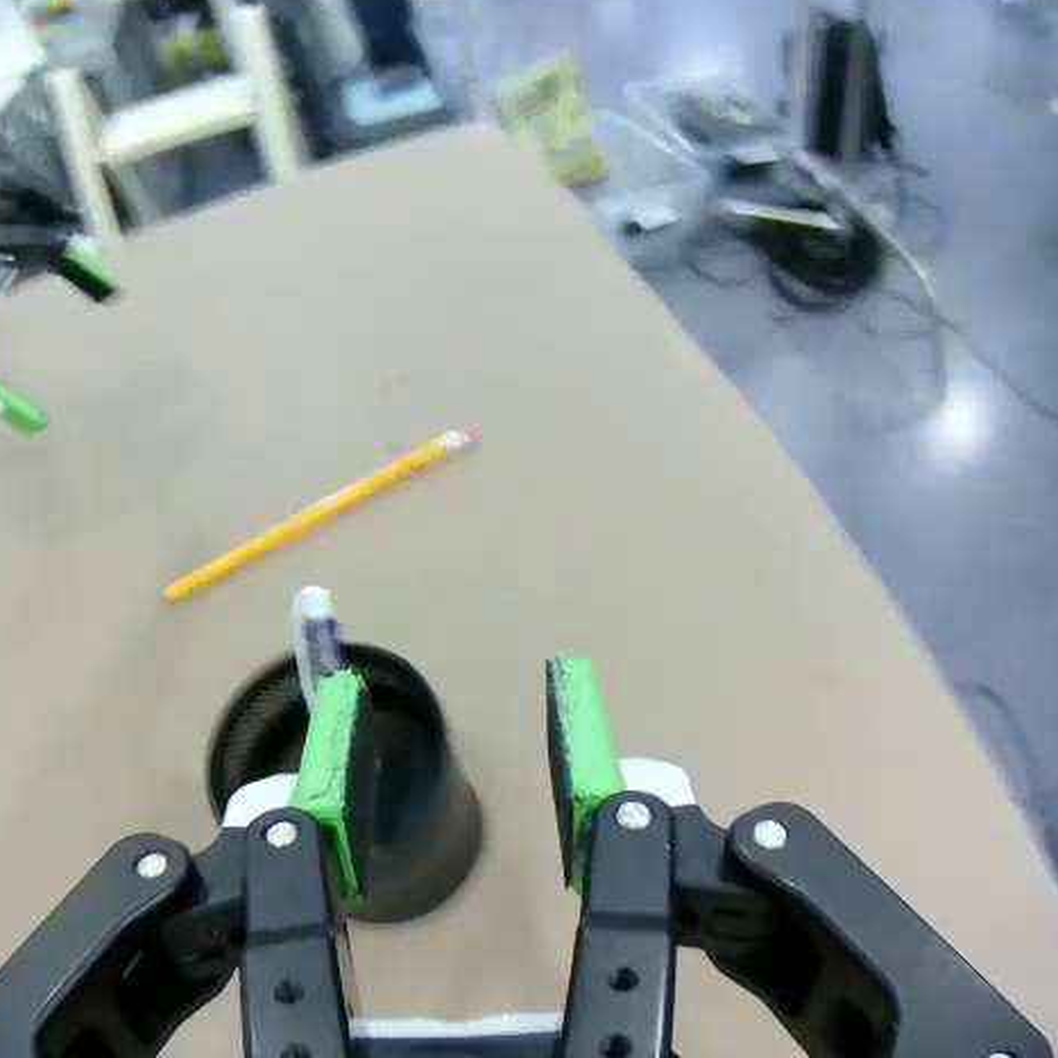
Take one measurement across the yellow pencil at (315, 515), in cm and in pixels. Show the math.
Actual span ≈ 18.5 cm
Opposite edges: (166, 596), (467, 434)
Span in the image = sqrt((467 - 166)^2 + (596 - 434)^2) = 342 px
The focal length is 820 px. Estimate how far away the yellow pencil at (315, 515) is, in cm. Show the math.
Depth = focal length * actual span / span in the image = 820 * 18.5 / 342 = 44.4 cm
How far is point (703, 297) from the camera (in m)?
1.813
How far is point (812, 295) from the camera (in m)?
1.761
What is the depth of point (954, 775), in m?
0.300
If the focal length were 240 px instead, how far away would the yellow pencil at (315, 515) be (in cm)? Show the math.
Depth = focal length * actual span / span in the image = 240 * 18.5 / 342 = 13.0 cm
